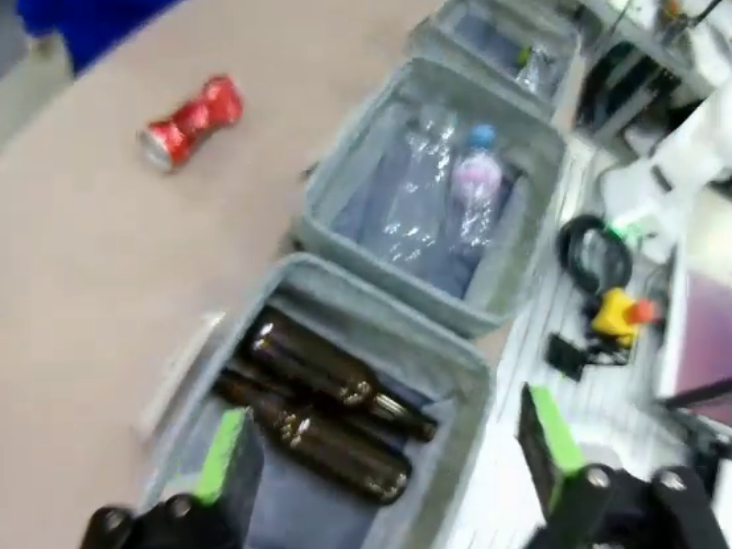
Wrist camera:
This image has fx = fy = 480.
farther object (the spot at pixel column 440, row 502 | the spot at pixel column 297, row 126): spot at pixel column 297, row 126
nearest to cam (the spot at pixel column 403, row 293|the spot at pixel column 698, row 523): spot at pixel column 698, row 523
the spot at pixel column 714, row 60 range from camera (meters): 1.49
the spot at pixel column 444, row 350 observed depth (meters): 0.43
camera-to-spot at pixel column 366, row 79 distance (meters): 0.61
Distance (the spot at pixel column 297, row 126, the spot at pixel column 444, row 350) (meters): 0.31
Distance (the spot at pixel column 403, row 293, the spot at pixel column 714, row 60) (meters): 2.02
